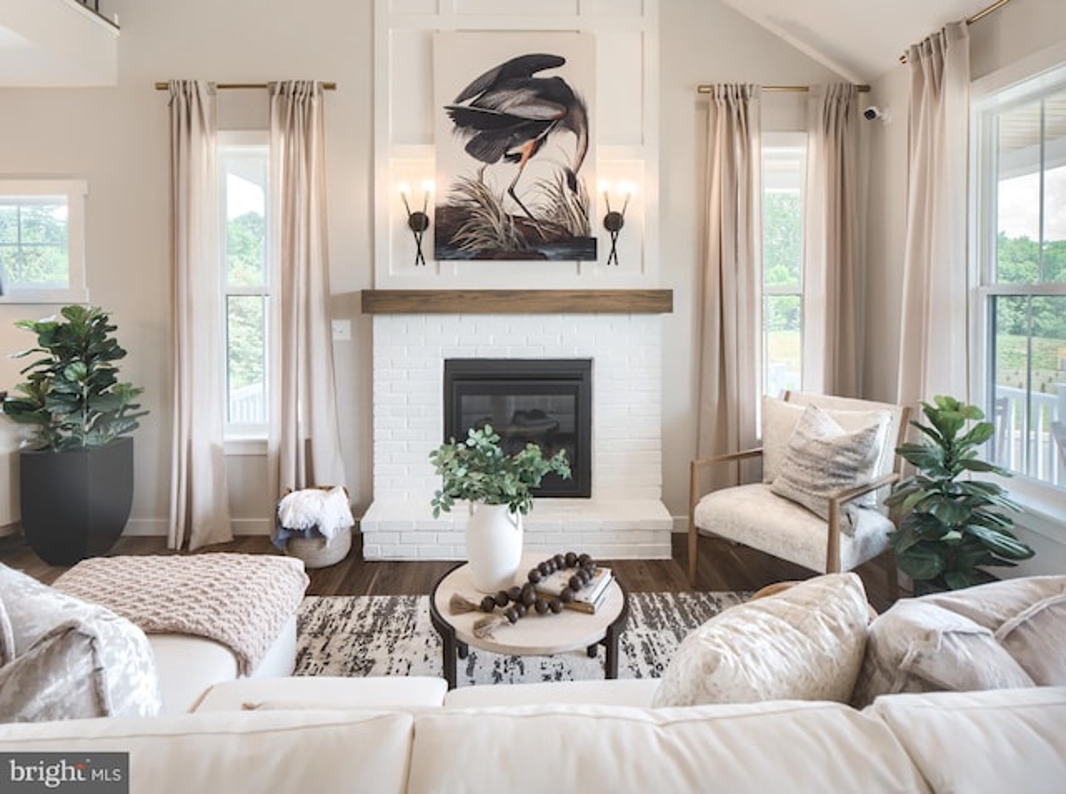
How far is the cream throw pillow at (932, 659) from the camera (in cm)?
97.0
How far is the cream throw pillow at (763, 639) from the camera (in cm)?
101.4
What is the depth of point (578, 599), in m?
2.03
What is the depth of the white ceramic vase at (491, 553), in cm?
203.7
